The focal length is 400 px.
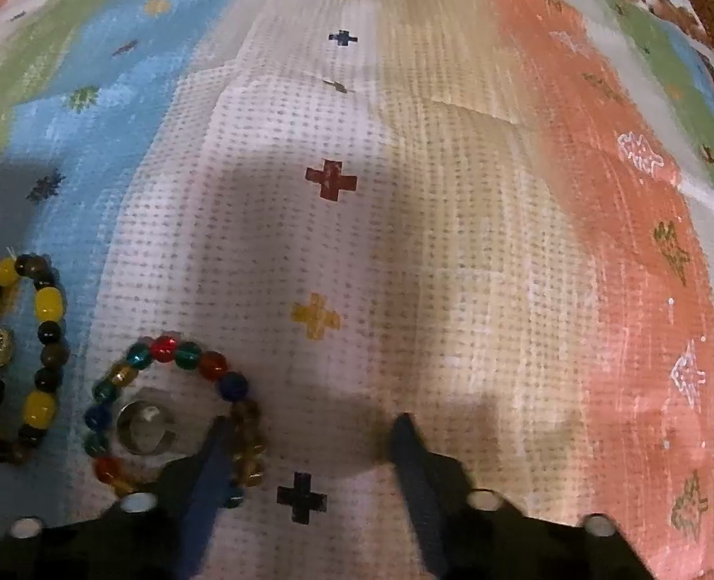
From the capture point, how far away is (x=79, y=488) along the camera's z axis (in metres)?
0.100

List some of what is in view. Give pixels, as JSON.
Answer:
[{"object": "silver ring", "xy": [145, 427]}, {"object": "glass bracelet", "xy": [178, 417]}]

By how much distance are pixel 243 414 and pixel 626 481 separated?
0.153 m

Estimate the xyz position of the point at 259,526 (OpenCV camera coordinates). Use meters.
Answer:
(-0.029, 0.071, 0.103)

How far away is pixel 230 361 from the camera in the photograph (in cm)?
12.2

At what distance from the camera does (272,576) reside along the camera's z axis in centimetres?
9.8

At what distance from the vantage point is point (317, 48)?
18.9cm

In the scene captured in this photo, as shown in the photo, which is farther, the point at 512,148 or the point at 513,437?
the point at 512,148

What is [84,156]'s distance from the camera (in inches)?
5.95

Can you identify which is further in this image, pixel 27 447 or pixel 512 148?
pixel 512 148

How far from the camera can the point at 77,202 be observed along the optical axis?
0.141 metres

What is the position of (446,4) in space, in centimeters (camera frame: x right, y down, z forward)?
(6.9, -20.8, 23.1)

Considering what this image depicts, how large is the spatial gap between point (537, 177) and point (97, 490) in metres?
0.218

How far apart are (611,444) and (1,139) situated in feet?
1.137

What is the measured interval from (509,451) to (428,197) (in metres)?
0.099

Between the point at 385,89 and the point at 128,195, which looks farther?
the point at 385,89

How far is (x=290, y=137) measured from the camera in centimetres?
15.9

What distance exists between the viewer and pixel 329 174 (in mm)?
153
